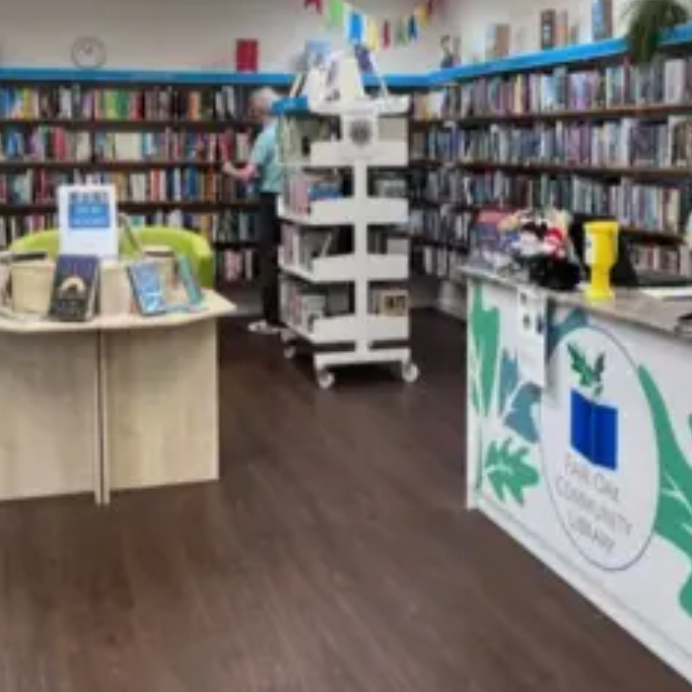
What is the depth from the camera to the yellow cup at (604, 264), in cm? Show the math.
Edge pixels: (601, 220), (601, 300)
Real size parallel to the image plane ~ 24.4 cm
Size in the image = 300 - 220 = 80 px
Focal length ~ 1110 px
Distance = focal length * real size / size in the image = 1110 * 24.4 / 80 = 338.6 cm
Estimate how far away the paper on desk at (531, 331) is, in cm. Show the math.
Edge pixels: (531, 288), (531, 384)
Real size parallel to the image plane ~ 31.2 cm
Size in the image = 384 - 288 = 96 px
Distance = focal length * real size / size in the image = 1110 * 31.2 / 96 = 360.8 cm
